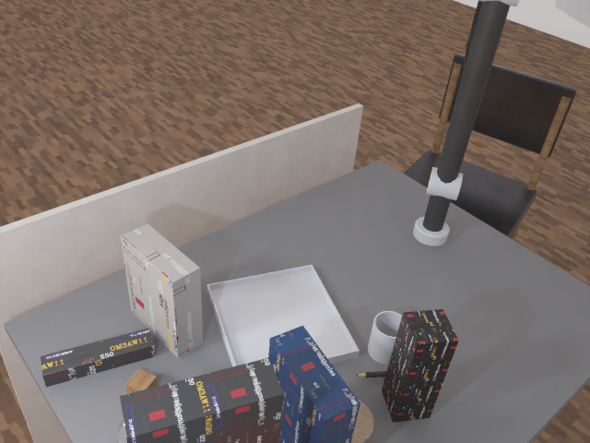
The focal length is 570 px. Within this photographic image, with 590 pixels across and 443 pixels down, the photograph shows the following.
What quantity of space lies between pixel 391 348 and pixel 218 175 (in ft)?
2.15

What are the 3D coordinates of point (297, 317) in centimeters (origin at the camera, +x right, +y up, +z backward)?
(0.5, -20.2, -121.1)

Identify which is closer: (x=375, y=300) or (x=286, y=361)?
(x=286, y=361)

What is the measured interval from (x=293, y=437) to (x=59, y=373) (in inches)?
17.45

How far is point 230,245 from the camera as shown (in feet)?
4.54

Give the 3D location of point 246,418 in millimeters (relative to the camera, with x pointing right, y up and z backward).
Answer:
(-59, -240, -697)

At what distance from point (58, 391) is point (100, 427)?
0.12 m

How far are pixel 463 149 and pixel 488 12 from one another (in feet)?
1.02

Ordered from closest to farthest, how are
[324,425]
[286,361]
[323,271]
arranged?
[324,425], [286,361], [323,271]

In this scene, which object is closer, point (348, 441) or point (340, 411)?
point (340, 411)

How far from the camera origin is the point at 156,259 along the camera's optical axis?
1.02 m

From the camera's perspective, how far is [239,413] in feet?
2.25

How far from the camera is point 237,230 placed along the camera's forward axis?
1.43 metres

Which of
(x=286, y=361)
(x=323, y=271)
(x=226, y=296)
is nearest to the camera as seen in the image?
(x=286, y=361)

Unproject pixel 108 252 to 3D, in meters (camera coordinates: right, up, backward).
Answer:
(-0.449, -0.074, -1.374)

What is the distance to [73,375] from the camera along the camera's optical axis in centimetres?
104.3

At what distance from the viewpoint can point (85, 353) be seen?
1.06 m

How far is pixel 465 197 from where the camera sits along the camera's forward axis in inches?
78.98

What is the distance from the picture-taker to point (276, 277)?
1.30 metres

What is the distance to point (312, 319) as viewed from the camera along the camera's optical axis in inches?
47.55

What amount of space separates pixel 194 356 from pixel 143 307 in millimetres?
142

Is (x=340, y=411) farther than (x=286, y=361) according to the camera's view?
No

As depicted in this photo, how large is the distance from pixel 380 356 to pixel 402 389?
0.15 m
